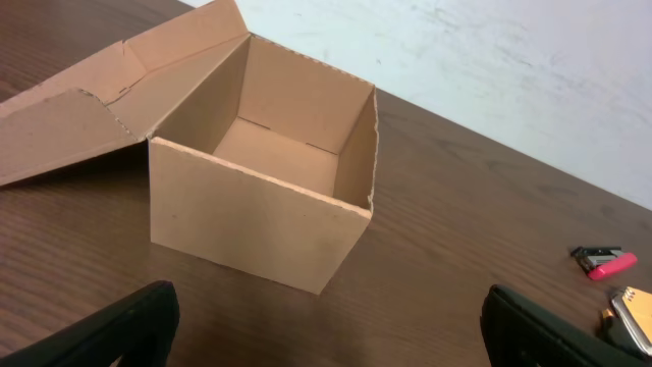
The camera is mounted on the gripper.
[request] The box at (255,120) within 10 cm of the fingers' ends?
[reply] no
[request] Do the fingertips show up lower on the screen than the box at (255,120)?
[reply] yes
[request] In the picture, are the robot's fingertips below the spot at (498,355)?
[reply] no
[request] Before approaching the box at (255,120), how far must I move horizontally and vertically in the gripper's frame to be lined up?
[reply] left 8.5 cm, down 3.0 cm
